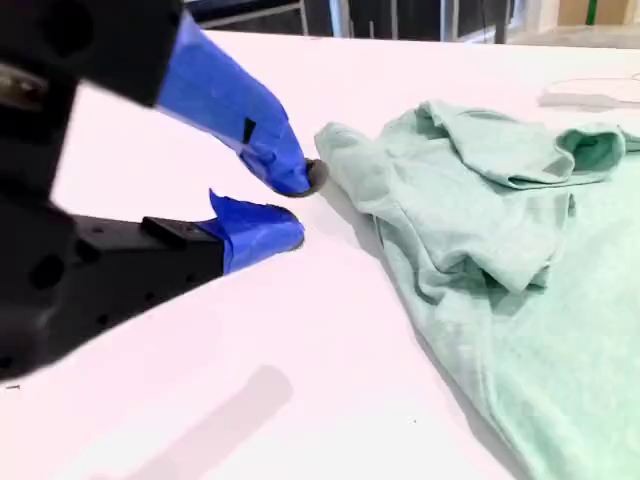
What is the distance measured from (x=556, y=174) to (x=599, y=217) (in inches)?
1.69

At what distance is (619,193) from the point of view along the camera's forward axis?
21.7cm

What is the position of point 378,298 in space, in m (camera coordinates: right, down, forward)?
(0.015, 0.030, 0.173)

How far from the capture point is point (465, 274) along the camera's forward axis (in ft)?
0.557

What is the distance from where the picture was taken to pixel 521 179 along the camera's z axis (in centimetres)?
22.9

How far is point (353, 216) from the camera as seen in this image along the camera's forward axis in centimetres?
23.2

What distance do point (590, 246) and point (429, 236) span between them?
6.6 cm

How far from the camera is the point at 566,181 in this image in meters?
0.229

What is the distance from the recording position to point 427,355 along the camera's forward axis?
0.482 feet

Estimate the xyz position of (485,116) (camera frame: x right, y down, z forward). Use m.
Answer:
(0.098, -0.087, 0.299)

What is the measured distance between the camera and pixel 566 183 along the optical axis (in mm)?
228

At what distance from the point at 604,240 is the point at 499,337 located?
0.078 meters

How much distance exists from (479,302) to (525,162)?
0.408 ft

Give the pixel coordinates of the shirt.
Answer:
(480, 230)

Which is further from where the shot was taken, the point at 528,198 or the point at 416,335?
the point at 528,198

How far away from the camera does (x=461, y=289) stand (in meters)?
0.164
